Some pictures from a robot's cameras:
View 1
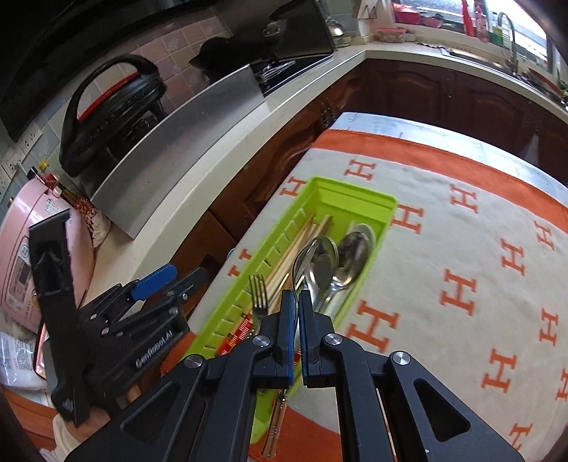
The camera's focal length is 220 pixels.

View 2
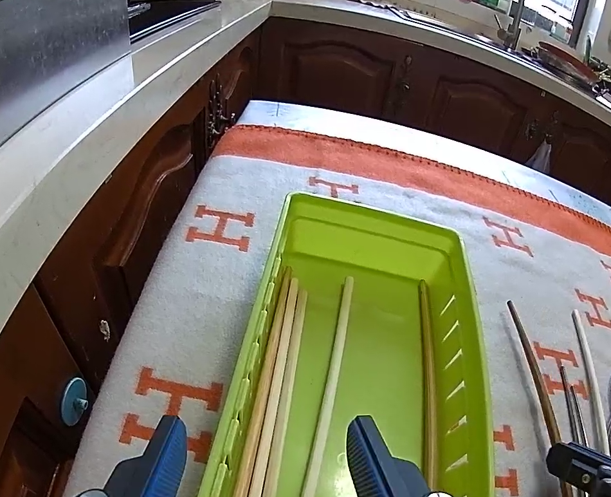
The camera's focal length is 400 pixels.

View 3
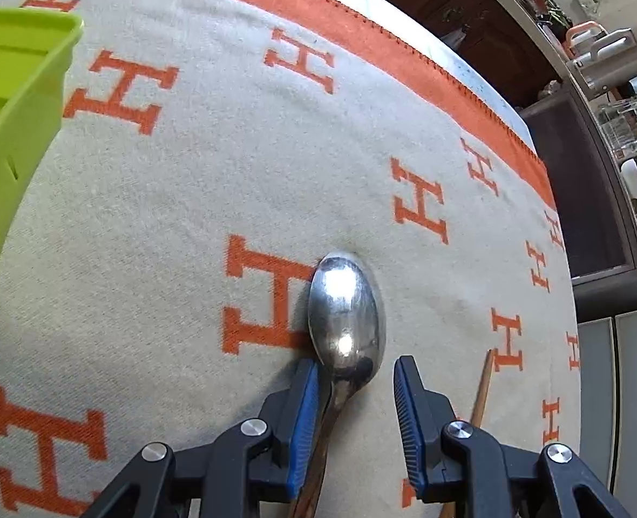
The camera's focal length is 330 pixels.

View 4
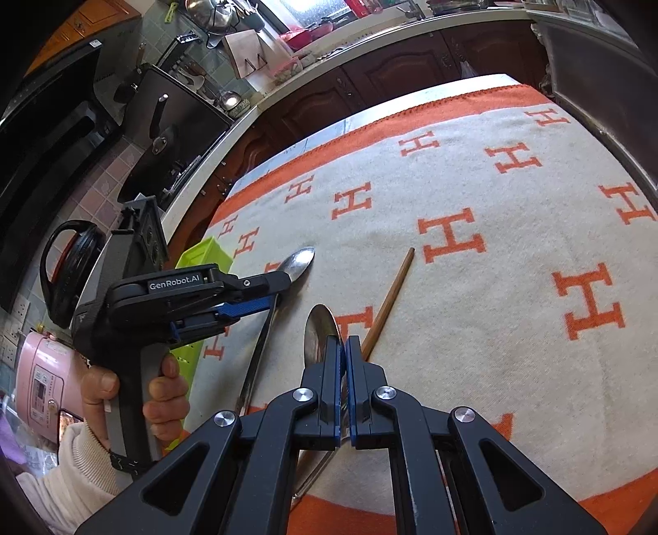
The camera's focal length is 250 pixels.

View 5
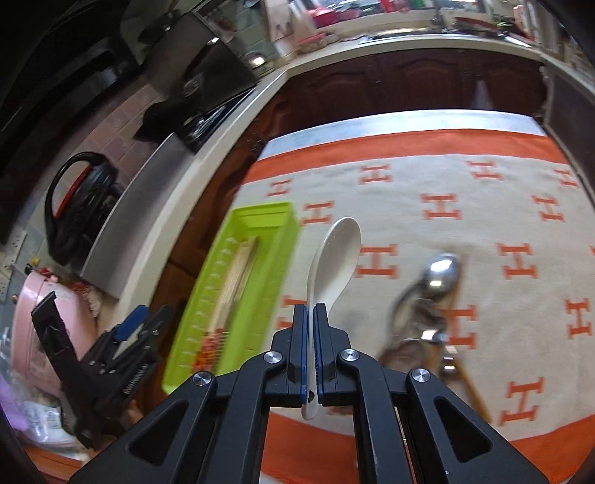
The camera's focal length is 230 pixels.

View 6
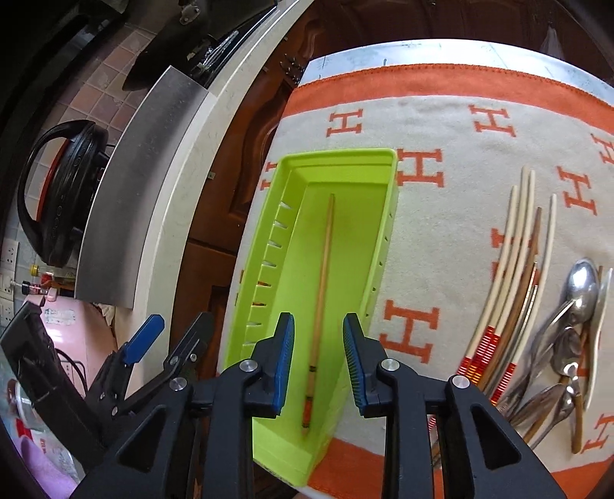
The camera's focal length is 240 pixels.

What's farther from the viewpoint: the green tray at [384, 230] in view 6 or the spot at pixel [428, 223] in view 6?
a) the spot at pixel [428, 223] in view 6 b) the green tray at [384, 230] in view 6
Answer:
a
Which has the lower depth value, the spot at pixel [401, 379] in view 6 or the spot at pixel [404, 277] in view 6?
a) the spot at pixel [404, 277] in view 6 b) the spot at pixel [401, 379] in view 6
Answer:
b
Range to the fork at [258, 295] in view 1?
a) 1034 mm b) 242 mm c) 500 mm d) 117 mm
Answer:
b
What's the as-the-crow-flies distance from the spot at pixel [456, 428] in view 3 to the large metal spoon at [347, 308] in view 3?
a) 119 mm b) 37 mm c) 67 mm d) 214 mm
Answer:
c
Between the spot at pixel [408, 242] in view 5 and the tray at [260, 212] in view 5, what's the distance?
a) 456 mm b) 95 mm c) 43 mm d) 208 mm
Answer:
d
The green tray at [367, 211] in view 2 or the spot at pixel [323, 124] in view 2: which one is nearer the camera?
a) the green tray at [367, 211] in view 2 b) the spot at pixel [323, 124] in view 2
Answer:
a
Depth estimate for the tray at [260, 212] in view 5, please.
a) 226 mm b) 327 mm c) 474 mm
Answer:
b
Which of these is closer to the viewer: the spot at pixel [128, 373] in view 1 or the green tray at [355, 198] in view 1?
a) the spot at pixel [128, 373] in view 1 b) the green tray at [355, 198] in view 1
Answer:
a
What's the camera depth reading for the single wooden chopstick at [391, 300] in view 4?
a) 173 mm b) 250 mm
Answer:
a
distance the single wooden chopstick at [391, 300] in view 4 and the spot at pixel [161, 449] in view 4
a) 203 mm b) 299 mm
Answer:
a
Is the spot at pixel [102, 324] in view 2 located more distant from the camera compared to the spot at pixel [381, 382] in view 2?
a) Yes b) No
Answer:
a
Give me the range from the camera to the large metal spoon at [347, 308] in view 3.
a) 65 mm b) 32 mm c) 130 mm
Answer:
c
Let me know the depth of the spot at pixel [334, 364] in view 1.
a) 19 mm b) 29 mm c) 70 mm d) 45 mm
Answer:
c
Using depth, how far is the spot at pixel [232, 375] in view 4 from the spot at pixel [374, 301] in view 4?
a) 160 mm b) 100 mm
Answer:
a
